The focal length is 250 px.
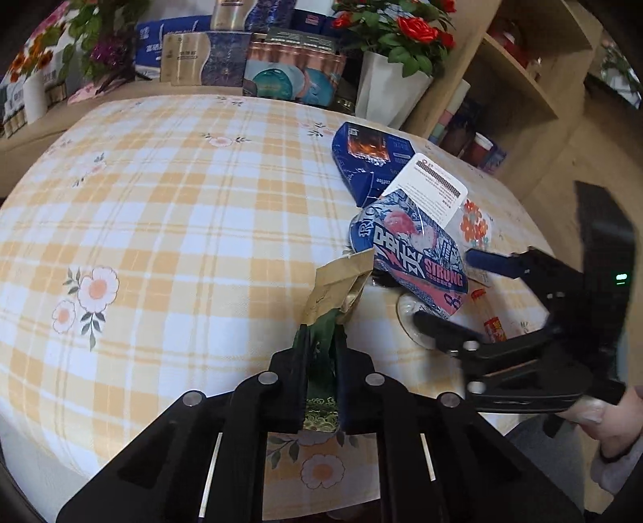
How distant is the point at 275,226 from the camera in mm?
207

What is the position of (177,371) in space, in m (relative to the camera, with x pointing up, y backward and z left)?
(-0.061, -0.119, 0.084)

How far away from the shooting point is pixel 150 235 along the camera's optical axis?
0.16m

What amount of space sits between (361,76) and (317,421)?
650mm

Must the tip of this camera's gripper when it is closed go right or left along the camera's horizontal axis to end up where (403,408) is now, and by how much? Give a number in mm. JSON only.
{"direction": "right", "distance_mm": 24}

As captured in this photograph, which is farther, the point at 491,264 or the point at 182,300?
the point at 491,264

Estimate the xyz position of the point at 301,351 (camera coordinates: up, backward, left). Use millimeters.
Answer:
(-33, -95, 7)

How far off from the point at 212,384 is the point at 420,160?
269 mm

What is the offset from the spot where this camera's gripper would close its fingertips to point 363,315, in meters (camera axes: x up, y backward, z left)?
(-0.001, -0.050, -0.033)

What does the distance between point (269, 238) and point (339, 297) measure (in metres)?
0.09

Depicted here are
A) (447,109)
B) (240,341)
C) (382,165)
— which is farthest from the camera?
(447,109)

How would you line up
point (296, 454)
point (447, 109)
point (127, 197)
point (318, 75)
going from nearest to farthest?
1. point (296, 454)
2. point (127, 197)
3. point (318, 75)
4. point (447, 109)

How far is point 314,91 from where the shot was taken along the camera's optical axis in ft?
1.37

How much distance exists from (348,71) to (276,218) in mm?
655

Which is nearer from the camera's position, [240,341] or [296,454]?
[296,454]

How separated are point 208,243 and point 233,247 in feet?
0.07

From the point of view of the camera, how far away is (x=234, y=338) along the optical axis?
5.64 inches

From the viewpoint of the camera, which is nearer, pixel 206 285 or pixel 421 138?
pixel 206 285

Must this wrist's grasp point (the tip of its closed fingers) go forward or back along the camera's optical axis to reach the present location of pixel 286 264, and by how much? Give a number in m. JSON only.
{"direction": "forward", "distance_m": 0.057}

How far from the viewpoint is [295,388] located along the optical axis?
7.4 cm

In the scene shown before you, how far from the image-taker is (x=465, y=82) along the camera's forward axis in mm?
404

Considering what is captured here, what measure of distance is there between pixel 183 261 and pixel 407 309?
17.5cm

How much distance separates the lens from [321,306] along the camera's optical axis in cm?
13.4

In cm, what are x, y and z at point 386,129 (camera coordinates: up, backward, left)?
(29.9, -46.6, -14.5)

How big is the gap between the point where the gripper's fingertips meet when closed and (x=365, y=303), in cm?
6.8

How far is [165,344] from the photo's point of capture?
0.12m

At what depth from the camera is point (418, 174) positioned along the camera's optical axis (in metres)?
0.23
